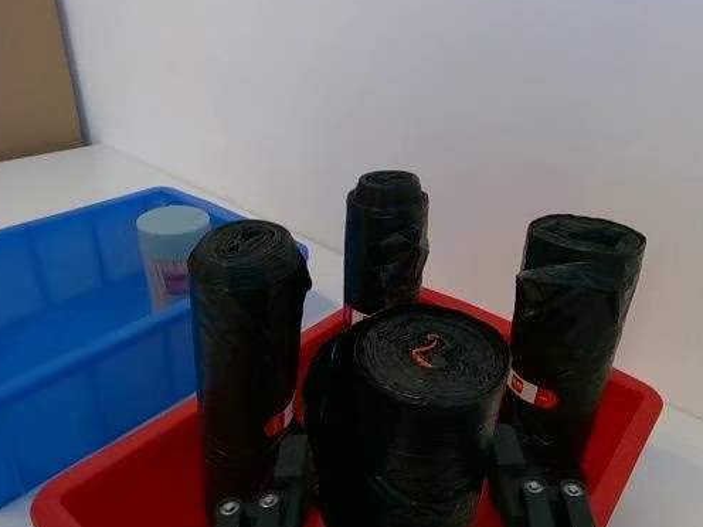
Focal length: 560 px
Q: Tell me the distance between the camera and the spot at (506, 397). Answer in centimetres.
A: The depth is 25.7 centimetres.
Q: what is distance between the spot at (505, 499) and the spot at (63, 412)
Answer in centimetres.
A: Roughly 24.4 centimetres.
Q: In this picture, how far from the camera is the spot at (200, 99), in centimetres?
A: It's 61.6 centimetres away.
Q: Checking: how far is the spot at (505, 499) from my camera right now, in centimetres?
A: Roughly 13.7 centimetres.
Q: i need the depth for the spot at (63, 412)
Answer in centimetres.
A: 29.3 centimetres from the camera.
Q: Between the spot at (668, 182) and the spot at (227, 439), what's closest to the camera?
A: The spot at (227, 439) is nearer.
